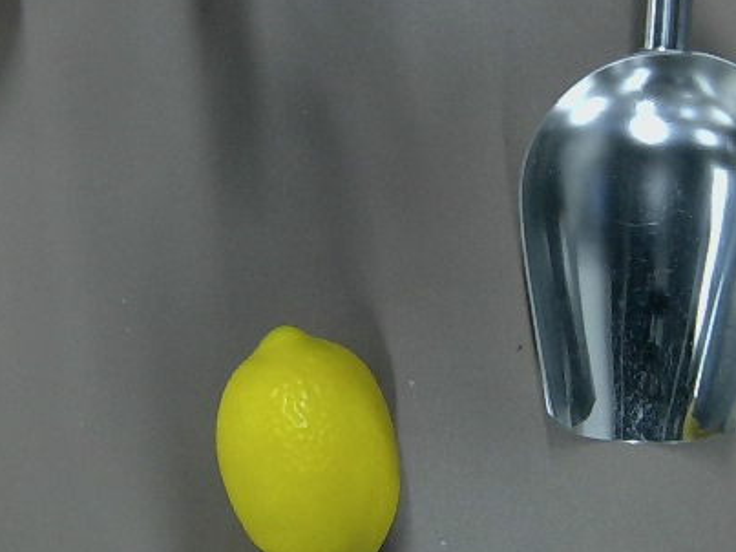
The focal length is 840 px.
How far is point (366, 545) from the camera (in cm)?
29.6
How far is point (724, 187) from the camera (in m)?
0.299
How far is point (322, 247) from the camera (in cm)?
35.3
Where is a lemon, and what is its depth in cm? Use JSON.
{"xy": [307, 452], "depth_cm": 28.6}
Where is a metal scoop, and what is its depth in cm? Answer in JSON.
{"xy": [667, 258], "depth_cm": 30.6}
